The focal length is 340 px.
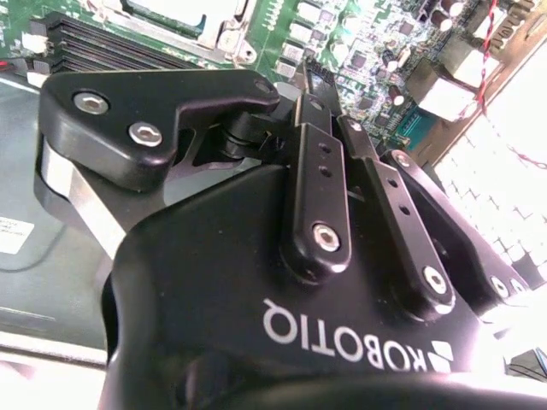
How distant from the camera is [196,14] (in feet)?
0.557

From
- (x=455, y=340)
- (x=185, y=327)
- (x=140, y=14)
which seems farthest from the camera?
(x=140, y=14)

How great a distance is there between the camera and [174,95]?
84 millimetres

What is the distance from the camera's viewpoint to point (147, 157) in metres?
0.068

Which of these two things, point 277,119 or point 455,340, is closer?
point 455,340

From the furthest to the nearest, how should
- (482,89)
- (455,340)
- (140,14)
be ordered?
1. (140,14)
2. (482,89)
3. (455,340)

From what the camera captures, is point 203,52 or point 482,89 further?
point 203,52

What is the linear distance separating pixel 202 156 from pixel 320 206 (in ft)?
0.163

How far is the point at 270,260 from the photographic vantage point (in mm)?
63

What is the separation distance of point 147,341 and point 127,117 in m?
0.047

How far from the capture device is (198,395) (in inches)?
1.70

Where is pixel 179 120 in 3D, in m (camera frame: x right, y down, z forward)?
(-0.023, -0.021, 0.084)

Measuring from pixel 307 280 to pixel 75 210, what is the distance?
0.194ft

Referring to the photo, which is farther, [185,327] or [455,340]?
[455,340]

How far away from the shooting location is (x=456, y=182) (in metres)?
0.174

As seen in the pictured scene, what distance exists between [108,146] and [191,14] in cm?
13.4

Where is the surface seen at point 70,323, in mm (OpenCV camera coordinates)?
(-75, 44, 125)

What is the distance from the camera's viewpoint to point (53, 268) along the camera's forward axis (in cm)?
13.7

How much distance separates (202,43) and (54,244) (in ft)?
0.402

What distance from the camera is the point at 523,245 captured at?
0.132 m

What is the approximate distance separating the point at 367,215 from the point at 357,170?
17mm

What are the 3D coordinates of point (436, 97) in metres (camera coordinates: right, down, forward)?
(0.083, -0.054, 0.172)

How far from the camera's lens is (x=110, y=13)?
0.175 metres
